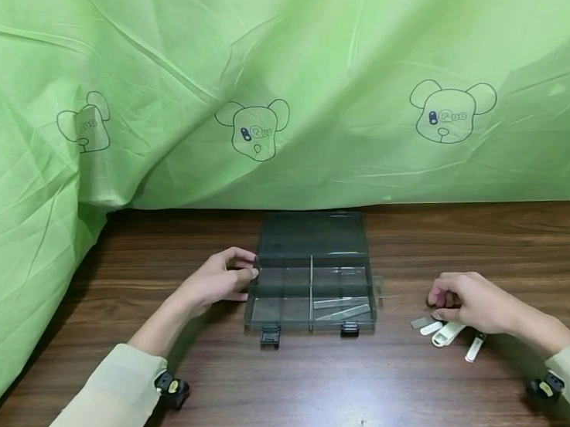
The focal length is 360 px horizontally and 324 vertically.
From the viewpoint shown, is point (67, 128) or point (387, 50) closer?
point (387, 50)

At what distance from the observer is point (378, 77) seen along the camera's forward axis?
1.520ft

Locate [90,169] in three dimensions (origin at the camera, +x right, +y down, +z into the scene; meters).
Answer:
(-0.329, -0.085, 0.644)

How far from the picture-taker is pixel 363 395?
0.491m

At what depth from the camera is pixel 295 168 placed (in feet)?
2.013

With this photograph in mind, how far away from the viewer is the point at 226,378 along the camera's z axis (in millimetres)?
534

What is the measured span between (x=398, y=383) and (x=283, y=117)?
0.442 m

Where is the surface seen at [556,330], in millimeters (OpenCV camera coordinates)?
(320, 154, 409)

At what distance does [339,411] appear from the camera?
1.582ft

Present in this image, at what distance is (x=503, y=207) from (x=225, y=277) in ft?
1.895

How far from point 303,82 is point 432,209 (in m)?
0.417

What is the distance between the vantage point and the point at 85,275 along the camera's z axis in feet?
2.245

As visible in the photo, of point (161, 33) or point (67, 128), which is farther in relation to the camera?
point (67, 128)

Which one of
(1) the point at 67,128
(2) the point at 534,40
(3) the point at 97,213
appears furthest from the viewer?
(3) the point at 97,213

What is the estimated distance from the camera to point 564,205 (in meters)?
0.703

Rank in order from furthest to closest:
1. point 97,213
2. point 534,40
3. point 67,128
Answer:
point 97,213, point 67,128, point 534,40

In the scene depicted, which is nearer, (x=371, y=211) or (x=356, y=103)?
(x=356, y=103)

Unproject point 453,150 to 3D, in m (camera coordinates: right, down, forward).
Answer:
(0.279, -0.114, 0.564)

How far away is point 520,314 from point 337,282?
0.273 metres

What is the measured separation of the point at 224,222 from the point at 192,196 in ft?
0.394

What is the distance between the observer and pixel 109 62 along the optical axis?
0.497 meters

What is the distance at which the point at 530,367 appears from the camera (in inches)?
19.03

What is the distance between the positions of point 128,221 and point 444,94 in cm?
66.2
